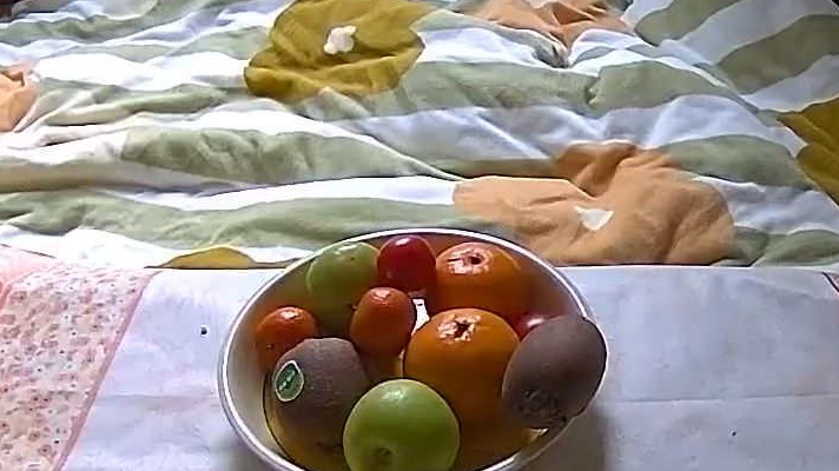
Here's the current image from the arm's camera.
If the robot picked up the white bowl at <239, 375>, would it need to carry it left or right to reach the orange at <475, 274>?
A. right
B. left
A.
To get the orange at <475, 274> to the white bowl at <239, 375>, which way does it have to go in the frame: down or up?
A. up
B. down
B.
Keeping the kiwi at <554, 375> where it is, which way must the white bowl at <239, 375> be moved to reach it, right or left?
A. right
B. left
A.
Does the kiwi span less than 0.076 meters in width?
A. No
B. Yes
B.
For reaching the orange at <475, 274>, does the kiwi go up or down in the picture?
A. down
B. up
B.
